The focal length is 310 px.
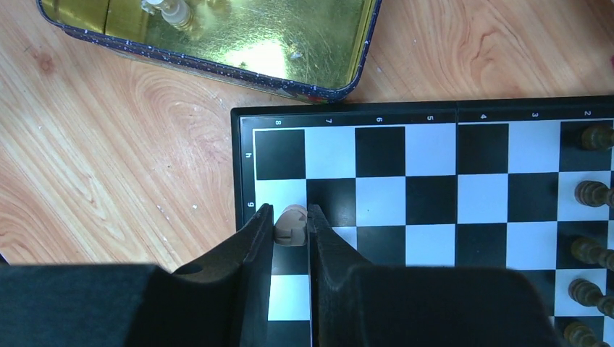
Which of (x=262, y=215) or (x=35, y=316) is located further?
(x=262, y=215)

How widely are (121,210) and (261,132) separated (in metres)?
0.118

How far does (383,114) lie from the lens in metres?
0.195

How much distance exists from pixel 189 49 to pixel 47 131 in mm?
118

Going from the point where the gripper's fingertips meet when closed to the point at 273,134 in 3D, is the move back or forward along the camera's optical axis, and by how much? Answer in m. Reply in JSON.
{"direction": "forward", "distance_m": 0.049}

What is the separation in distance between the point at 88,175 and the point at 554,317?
13.05 inches

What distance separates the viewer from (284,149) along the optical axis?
0.650 feet

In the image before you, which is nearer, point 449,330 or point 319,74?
point 449,330

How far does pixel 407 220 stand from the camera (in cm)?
20.0

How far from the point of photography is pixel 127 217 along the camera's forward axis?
0.727 ft

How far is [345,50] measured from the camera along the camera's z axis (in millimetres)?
205

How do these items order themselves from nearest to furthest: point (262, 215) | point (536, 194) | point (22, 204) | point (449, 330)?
point (449, 330) < point (262, 215) < point (536, 194) < point (22, 204)

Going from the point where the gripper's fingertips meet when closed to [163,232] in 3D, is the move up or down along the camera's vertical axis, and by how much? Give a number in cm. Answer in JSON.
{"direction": "down", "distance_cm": 2.4}

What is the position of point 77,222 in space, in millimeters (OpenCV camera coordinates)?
(-164, 37, 223)

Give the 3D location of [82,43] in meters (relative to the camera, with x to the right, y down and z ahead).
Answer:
(-0.153, -0.089, 0.212)

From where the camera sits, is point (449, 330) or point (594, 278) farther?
point (594, 278)

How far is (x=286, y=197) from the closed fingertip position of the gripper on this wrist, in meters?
0.052

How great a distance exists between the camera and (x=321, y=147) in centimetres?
19.7

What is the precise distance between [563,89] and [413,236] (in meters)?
0.141

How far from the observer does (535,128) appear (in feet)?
0.632

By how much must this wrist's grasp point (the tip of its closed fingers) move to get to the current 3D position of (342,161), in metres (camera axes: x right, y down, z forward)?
(0.030, -0.026, 0.049)

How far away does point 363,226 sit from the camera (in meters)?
0.201

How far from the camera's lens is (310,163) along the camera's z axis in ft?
0.651

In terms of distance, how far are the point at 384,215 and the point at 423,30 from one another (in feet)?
0.412

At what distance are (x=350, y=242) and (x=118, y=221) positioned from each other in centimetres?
16.5

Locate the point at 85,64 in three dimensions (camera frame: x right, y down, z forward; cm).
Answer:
(-15.1, -7.4, 21.3)

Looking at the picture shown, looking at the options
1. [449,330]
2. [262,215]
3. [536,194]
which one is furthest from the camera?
[536,194]
